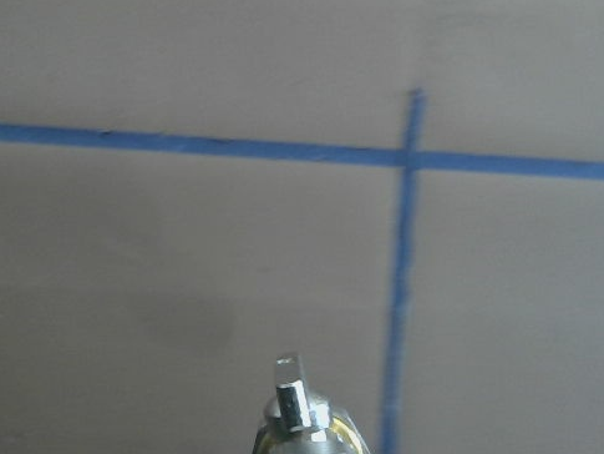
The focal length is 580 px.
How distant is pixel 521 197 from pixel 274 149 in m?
0.137

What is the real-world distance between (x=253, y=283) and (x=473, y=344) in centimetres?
12.3

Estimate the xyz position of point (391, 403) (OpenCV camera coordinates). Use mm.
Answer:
(48, 94, 307)

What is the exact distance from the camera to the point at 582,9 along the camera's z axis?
336 mm

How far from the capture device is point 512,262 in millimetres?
319

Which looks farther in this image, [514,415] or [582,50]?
[582,50]

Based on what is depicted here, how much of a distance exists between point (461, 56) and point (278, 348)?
0.620 feet

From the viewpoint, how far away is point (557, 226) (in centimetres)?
32.3

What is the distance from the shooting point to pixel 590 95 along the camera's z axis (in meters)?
0.331

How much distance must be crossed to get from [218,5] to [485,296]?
215mm

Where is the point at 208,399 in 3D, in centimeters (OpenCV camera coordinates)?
(-4.9, 9.1, 30.1)

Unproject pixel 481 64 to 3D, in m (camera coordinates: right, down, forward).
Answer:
(0.099, -0.089, 0.330)

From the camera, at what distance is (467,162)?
324 millimetres

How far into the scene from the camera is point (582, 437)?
312 millimetres

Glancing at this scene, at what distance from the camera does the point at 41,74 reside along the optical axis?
0.314 m

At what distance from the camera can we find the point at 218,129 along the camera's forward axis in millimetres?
317

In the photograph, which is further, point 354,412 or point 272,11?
point 272,11

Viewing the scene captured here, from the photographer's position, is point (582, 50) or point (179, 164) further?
point (582, 50)

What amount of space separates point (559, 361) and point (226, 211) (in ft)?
0.648

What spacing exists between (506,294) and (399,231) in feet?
0.221

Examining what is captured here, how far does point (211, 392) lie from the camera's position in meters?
0.301
